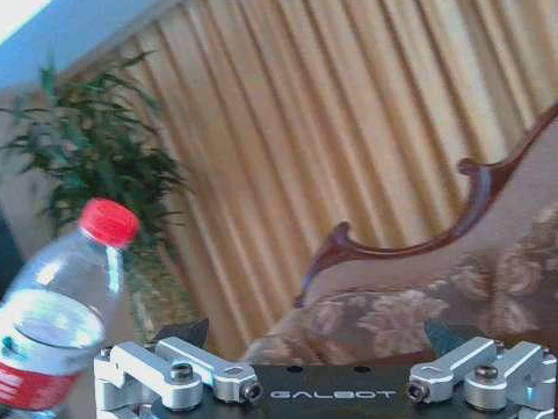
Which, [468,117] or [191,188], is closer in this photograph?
[468,117]

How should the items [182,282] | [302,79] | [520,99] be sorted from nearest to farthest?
[520,99] < [302,79] < [182,282]

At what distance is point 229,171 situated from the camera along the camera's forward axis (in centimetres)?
272.3

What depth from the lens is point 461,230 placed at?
1.718 meters

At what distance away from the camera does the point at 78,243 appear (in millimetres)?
300

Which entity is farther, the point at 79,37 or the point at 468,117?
the point at 79,37

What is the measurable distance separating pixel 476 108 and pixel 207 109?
1.483 meters

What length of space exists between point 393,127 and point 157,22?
154.7cm

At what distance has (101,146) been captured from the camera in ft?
7.229

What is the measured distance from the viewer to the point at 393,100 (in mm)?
2242

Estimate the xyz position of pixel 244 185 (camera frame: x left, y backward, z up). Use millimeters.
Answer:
(203, -2700, 143)

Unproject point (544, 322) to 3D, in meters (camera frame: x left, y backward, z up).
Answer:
(-0.792, -1.308, -0.336)

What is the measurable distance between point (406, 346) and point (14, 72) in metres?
2.499

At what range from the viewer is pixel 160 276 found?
7.440ft

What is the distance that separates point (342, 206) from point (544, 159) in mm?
1103

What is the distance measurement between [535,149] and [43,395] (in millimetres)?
1667

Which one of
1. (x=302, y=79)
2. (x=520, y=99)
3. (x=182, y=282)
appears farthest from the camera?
(x=182, y=282)

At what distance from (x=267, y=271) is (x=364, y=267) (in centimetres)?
98.6

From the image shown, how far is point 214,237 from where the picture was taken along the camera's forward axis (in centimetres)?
285.3

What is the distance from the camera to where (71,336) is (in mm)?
301

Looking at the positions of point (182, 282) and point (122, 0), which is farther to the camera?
point (182, 282)

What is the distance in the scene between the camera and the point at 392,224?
237.2 cm

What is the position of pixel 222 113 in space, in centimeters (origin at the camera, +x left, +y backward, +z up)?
(32.8, -266.7, 55.9)
